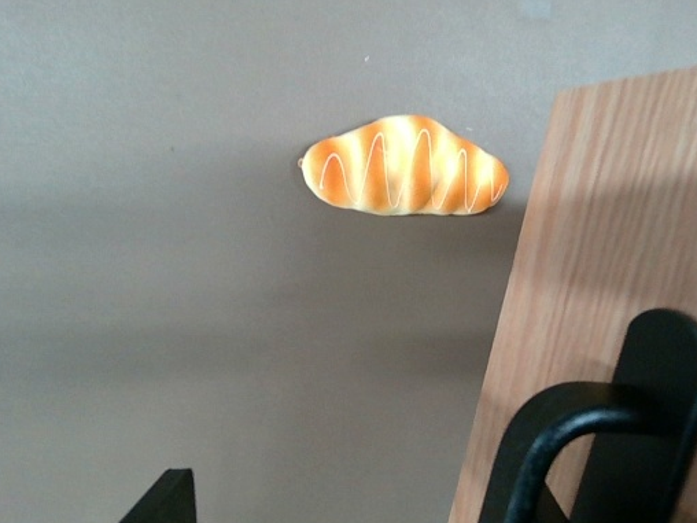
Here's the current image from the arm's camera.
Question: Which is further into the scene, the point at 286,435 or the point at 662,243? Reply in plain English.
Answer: Looks like the point at 286,435.

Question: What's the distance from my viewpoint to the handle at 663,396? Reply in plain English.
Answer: That's 124 mm.

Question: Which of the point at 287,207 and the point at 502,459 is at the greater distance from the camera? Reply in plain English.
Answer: I think the point at 287,207.

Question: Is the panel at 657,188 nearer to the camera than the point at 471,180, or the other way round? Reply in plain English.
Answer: The panel at 657,188 is the nearer one.

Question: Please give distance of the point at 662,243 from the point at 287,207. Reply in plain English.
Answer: I get 258 mm.

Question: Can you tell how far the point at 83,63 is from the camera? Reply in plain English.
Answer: 329 mm.

